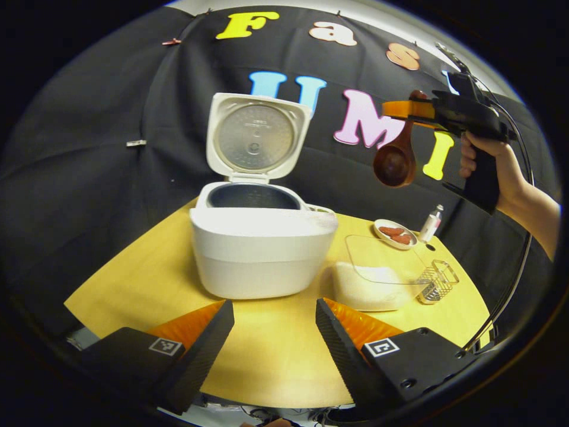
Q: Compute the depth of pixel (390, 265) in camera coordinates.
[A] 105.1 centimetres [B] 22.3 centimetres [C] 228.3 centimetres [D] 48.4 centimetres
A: [D] 48.4 centimetres
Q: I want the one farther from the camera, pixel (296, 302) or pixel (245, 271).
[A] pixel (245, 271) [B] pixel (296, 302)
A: [B] pixel (296, 302)
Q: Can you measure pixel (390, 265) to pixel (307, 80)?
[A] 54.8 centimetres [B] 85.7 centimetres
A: [B] 85.7 centimetres
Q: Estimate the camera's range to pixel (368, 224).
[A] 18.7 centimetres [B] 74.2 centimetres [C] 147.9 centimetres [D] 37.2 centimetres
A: [B] 74.2 centimetres
